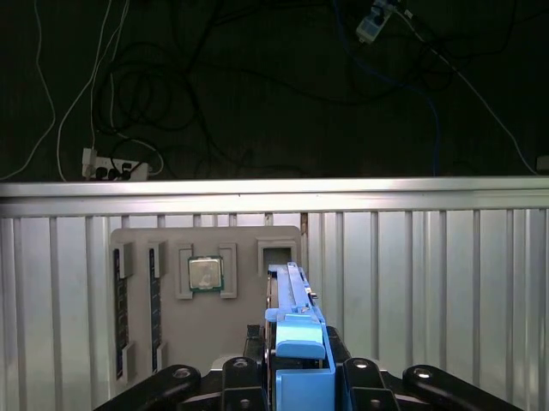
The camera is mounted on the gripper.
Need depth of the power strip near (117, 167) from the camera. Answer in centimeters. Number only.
119.8

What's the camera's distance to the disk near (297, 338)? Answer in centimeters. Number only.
11.7

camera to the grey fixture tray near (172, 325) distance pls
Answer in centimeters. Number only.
37.0

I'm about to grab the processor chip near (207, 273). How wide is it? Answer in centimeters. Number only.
3.6

